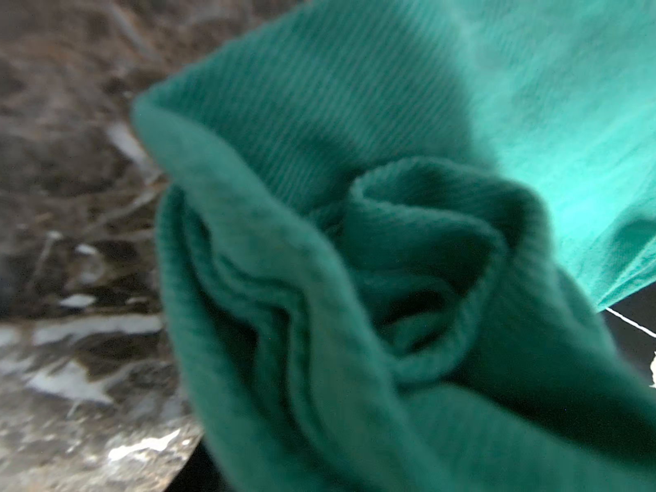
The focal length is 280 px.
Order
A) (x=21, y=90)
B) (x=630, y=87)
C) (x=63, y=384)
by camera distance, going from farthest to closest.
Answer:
(x=630, y=87), (x=63, y=384), (x=21, y=90)

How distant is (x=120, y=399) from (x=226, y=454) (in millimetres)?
42

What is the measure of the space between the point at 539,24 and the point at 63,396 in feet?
0.46

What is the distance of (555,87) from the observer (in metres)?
0.07

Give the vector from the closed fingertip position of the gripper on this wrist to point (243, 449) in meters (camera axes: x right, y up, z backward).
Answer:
(-0.012, 0.012, 0.044)

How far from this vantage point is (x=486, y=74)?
2.52 inches

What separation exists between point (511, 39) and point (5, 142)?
101 mm

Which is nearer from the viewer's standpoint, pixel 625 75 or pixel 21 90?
pixel 21 90

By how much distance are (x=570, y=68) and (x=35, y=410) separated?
0.15m

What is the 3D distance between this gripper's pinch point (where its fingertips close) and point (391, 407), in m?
0.05

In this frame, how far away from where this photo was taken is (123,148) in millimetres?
51

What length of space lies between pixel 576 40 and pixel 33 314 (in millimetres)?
136

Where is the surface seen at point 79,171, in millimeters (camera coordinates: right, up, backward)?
(-46, 13, -48)

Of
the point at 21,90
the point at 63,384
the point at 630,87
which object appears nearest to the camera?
the point at 21,90

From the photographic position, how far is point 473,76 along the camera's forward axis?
6.3 cm

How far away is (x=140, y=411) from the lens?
0.08 meters

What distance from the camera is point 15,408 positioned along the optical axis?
0.06 metres

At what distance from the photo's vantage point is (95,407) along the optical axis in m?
0.07

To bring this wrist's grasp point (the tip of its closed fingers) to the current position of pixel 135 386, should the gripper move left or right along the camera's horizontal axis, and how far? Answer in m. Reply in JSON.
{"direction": "left", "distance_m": 0.049}

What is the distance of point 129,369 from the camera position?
0.232ft

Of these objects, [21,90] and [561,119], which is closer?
[21,90]

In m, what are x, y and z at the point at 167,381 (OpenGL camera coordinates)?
(-0.047, -0.037, -0.079)

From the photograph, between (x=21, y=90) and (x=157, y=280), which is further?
(x=157, y=280)

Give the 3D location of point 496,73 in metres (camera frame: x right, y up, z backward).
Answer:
(0.039, 0.038, -0.065)

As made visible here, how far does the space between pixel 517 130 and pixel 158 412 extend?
126 mm

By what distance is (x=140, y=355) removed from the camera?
7.1cm
